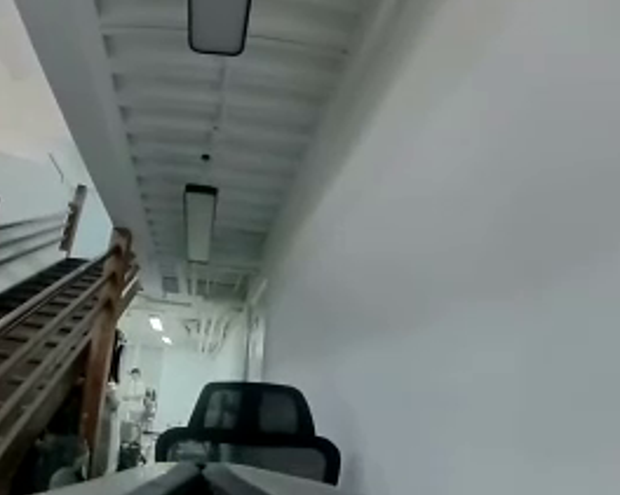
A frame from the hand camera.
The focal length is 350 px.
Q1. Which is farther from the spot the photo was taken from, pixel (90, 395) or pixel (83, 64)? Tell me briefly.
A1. Pixel (90, 395) is more distant.

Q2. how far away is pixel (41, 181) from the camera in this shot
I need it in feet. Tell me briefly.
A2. Estimated at 11.5 ft.

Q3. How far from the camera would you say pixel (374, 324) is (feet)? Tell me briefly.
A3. Pixel (374, 324) sits about 3.6 ft away.

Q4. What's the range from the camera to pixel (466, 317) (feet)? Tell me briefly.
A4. Somewhere near 2.3 ft.

